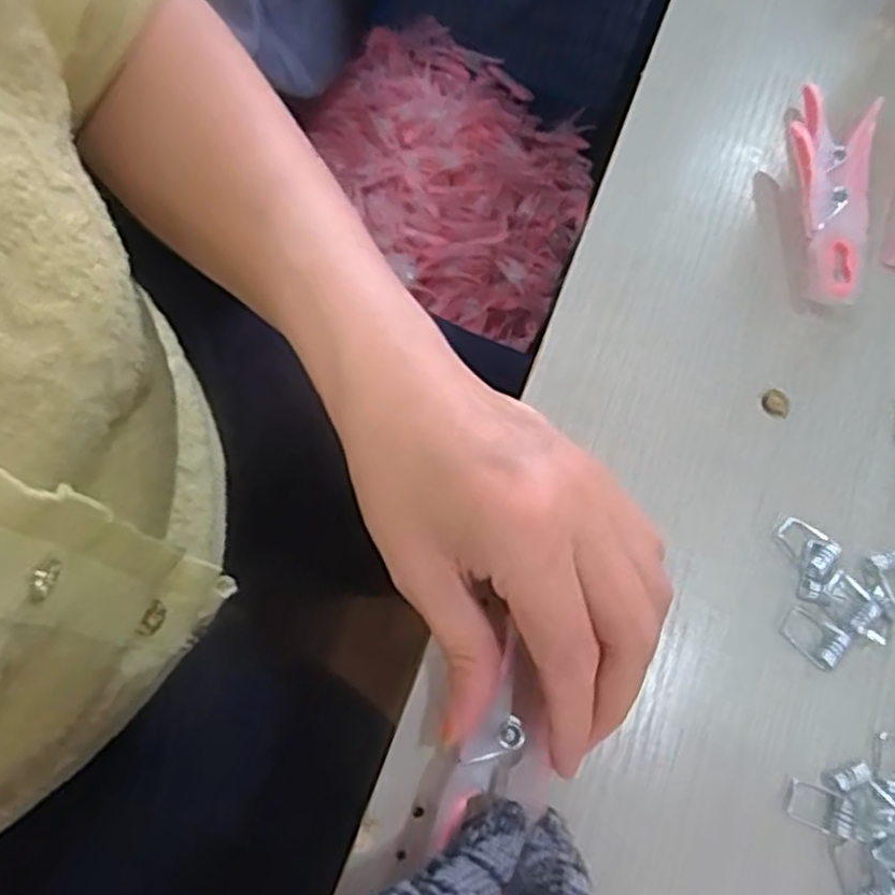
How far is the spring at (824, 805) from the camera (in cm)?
26.8
